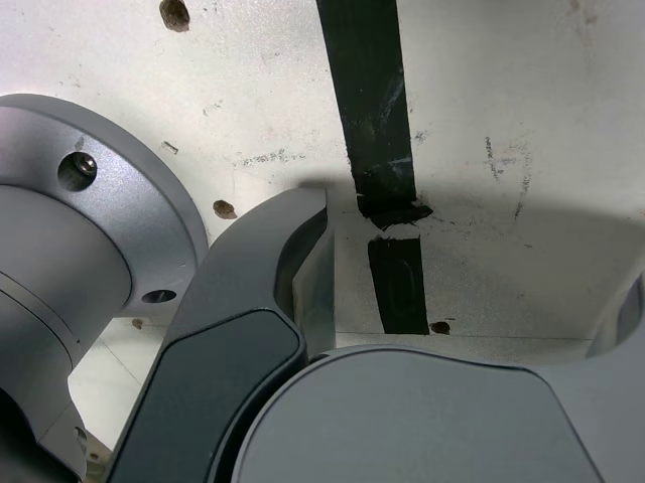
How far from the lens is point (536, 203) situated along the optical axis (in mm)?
117

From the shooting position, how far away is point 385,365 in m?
0.061

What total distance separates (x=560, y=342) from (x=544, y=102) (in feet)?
0.323

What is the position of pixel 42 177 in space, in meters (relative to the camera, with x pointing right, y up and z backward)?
(-0.094, 0.022, -0.133)

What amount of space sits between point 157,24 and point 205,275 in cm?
7.2

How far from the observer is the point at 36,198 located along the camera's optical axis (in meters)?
0.134

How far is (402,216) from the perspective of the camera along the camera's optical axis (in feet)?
0.425

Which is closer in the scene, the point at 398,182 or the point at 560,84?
the point at 560,84

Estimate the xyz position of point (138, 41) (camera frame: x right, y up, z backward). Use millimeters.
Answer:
(-51, 56, -109)

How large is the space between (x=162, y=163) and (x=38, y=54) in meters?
0.046

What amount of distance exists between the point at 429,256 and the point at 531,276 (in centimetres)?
3.5

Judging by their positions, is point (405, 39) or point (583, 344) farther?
point (583, 344)

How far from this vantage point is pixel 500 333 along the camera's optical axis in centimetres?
15.5

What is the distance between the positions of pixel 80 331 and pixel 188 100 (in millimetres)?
86

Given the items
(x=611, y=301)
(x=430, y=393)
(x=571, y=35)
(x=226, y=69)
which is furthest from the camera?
(x=611, y=301)

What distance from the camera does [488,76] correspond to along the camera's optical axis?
9.8 centimetres

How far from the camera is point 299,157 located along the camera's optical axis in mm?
123

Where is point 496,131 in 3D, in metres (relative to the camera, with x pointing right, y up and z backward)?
(0.048, 0.030, -0.105)

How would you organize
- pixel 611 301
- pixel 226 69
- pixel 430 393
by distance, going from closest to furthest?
pixel 430 393 < pixel 226 69 < pixel 611 301

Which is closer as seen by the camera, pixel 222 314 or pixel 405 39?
pixel 222 314

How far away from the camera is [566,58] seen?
92mm

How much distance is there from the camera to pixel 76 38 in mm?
113

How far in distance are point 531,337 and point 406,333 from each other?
0.048 metres
